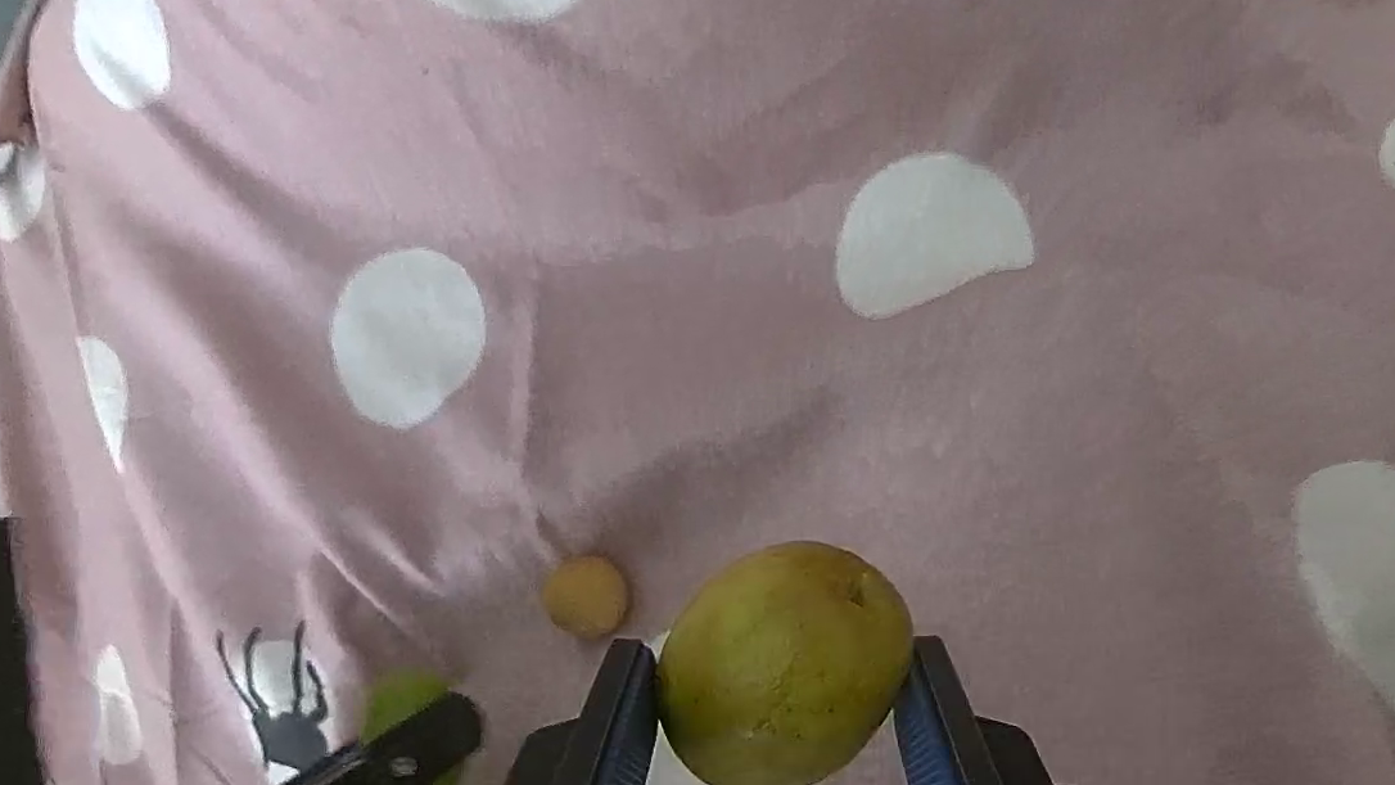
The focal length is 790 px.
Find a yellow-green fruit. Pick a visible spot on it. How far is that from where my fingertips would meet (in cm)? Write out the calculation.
Where the fingertips would meet: at (788, 672), depth ≈ 12.9 cm
Yellow-green fruit: at (781, 667), depth ≈ 10.0 cm
Forward = object depth - fingertip depth = 10.0 - 12.9 = -2.9 cm
Right of the fingertips ≈ -0.1 cm
Down from the fingertips ≈ -0.9 cm
Distance = √(forward² + right² + down²) = √((-2.9)² + (-0.1)² + (-0.9)²) = 3.0 cm
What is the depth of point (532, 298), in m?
0.28
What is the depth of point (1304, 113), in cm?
21.3
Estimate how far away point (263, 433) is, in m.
0.26
